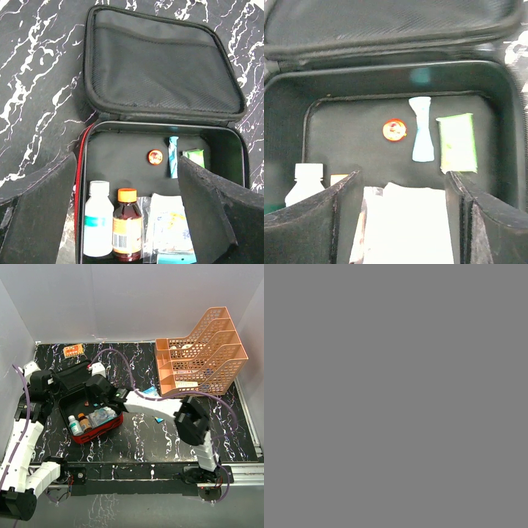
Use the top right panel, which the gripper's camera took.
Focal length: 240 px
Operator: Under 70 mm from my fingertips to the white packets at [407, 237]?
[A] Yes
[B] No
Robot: B
